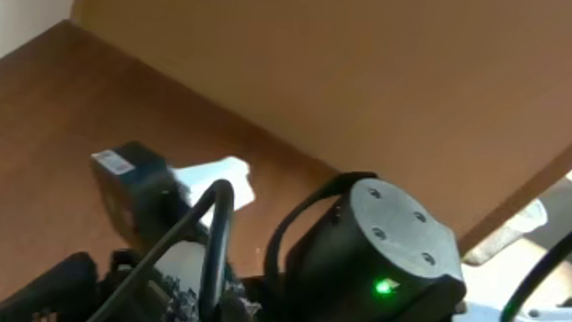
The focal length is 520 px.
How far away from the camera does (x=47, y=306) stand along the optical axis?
0.230m

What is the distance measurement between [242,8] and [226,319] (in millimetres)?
798

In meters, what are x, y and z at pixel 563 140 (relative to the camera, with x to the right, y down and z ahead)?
(0.408, -0.032, 0.831)

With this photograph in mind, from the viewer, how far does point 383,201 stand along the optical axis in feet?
0.834

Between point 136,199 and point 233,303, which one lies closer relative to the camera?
point 233,303

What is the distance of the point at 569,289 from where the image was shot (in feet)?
8.801

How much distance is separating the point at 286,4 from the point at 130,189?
2.176 feet

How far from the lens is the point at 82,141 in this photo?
0.717 m

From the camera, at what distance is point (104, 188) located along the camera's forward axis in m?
0.222

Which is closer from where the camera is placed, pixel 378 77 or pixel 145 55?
pixel 378 77

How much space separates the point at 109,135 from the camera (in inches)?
29.57

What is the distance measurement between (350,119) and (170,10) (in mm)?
356

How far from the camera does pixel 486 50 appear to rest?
0.781m

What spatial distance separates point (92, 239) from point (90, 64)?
0.360m

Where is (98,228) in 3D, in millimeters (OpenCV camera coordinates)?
(-235, 84, 629)

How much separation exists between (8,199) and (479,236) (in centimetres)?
77.1

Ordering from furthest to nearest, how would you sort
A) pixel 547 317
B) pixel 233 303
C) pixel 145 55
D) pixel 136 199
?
pixel 145 55
pixel 547 317
pixel 136 199
pixel 233 303

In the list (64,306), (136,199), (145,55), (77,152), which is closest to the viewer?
(136,199)

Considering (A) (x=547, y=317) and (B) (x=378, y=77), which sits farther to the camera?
(B) (x=378, y=77)

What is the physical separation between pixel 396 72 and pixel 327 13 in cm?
14.2

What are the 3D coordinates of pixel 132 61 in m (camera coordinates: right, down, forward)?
(-0.279, -0.180, 0.909)

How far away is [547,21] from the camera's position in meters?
0.739

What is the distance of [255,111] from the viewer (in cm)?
93.3
